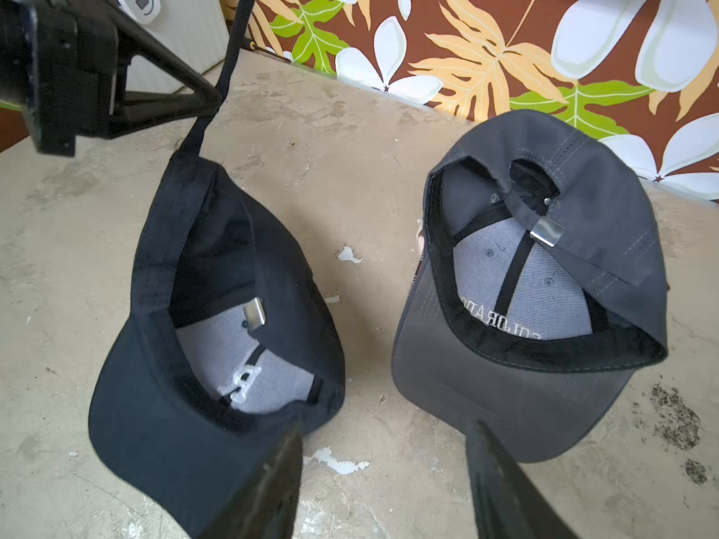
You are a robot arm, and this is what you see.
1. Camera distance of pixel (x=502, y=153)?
23 centimetres
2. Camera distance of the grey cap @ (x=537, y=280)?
29 centimetres
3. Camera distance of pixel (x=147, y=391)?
23 centimetres
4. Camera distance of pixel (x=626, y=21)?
36 centimetres
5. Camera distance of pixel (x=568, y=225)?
24 centimetres
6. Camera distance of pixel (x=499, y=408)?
26 centimetres
